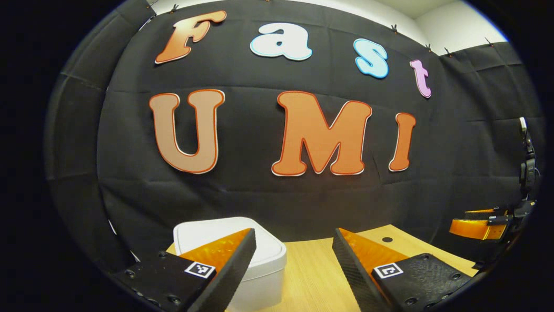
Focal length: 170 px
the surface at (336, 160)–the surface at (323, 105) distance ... 23 centimetres.
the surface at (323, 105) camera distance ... 54 centimetres.
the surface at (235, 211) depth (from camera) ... 59 centimetres.
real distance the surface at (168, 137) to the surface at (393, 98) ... 92 centimetres.
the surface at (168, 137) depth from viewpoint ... 51 centimetres.
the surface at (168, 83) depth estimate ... 47 centimetres.
